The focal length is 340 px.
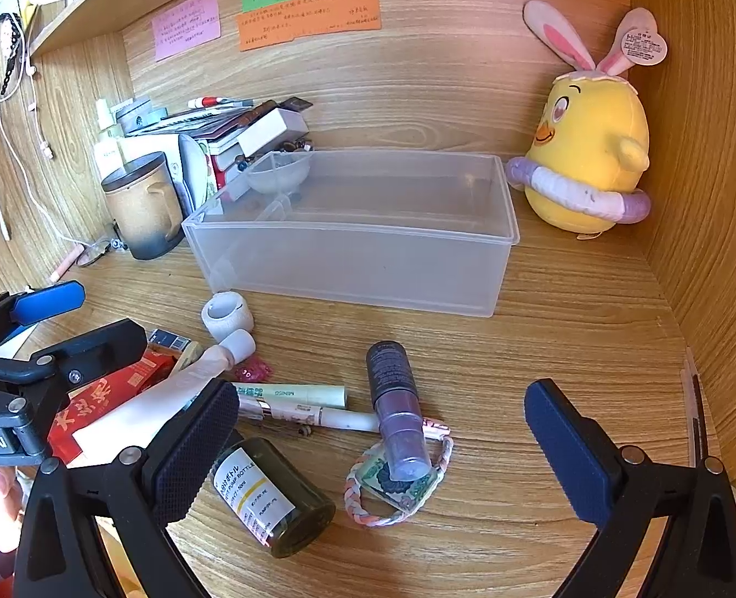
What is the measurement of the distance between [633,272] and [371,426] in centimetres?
29.4

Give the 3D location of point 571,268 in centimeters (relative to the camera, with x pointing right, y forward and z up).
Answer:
(19.3, 28.0, 2.8)

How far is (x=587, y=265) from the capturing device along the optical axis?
28.1 cm

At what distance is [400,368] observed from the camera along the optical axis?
188 millimetres

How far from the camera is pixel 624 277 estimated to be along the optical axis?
0.262 metres

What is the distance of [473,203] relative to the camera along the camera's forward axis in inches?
13.46

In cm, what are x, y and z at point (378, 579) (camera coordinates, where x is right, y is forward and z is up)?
(0.4, 12.5, -13.9)

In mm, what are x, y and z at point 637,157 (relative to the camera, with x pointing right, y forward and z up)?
(205, 181, 107)

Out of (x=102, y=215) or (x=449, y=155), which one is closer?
(x=449, y=155)

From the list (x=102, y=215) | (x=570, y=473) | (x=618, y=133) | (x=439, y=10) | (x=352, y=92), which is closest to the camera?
(x=570, y=473)

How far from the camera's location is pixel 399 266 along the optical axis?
233 millimetres

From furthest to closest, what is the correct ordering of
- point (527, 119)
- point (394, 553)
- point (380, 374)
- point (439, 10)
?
1. point (527, 119)
2. point (439, 10)
3. point (380, 374)
4. point (394, 553)

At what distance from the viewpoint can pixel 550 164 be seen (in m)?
0.264

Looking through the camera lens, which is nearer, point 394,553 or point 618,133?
point 394,553

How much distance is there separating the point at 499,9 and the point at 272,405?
463mm

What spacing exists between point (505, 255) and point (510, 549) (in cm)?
17.5

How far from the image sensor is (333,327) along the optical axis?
0.849ft

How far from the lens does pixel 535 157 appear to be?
28.7 centimetres

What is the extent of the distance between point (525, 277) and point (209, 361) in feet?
0.864

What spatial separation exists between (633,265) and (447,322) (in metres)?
0.222

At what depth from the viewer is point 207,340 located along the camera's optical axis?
0.259 m

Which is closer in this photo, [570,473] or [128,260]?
[570,473]

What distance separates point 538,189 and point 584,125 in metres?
0.078
